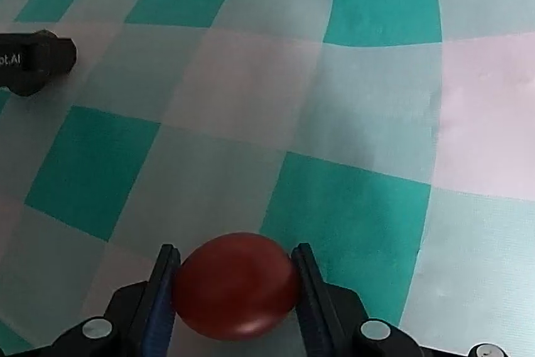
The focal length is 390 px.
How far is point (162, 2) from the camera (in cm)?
21.1
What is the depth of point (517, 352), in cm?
9.6
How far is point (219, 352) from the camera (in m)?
0.127
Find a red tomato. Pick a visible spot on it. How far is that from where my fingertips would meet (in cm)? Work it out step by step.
Where the fingertips would meet: at (236, 271), depth ≈ 12.9 cm
Red tomato: at (237, 285), depth ≈ 9.6 cm
Ahead = object depth - fingertip depth = 9.6 - 12.9 = -3.3 cm
Right of the fingertips ≈ 0.0 cm
Down from the fingertips ≈ -0.6 cm
Distance = √(ahead² + right² + down²) = √((-3.3)² + 0.0² + (-0.6)²) = 3.4 cm
